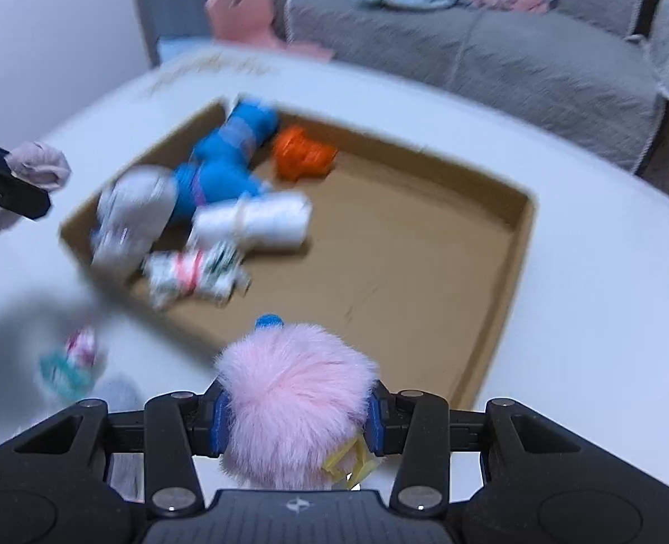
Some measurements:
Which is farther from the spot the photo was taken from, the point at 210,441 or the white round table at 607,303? the white round table at 607,303
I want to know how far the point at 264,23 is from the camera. 92.9 cm
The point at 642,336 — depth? 25.0 cm
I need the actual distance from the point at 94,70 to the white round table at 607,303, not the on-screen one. 127.4 cm
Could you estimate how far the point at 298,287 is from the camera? 28.0 cm
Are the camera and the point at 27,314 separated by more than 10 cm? yes
